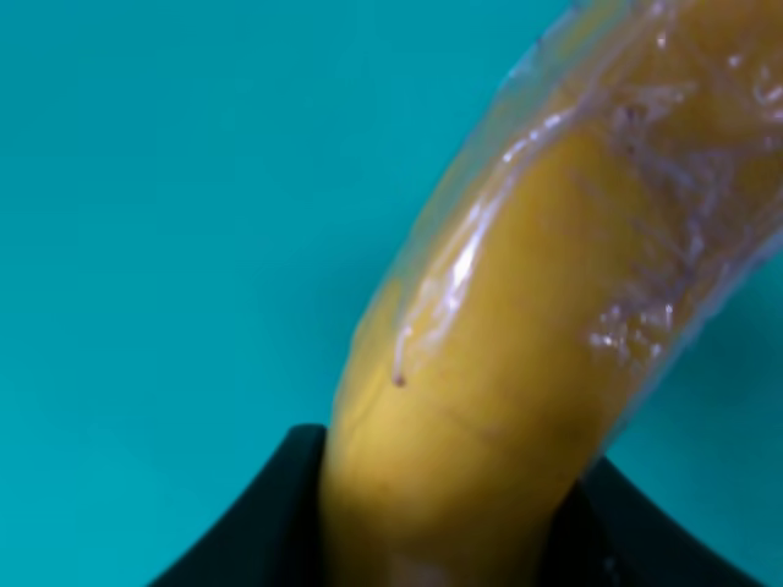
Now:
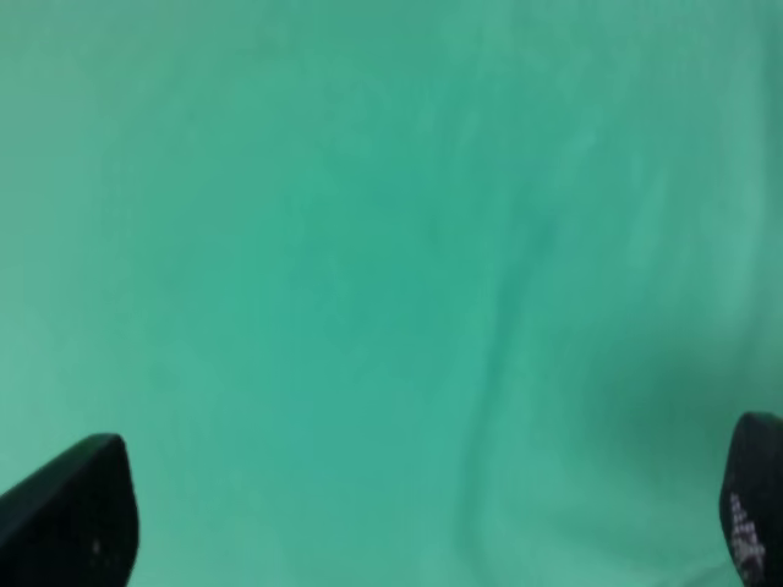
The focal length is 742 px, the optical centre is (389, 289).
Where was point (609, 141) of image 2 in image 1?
out of view
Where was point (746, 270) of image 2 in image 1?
out of view
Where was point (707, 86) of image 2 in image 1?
out of view
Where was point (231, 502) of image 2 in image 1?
out of view
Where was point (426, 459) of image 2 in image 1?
out of view
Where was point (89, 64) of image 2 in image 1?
out of view
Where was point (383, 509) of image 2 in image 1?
out of view
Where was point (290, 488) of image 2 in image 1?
out of view
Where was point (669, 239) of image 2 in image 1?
out of view
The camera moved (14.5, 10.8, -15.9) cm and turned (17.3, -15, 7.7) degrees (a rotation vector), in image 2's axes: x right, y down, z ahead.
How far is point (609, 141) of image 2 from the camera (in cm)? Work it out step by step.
Match in image 1: out of view, so can't triangulate
Depth by eye ≈ 40.3 cm
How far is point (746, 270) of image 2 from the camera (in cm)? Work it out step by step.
Match in image 1: out of view, so can't triangulate
Depth by eye ≈ 38.2 cm
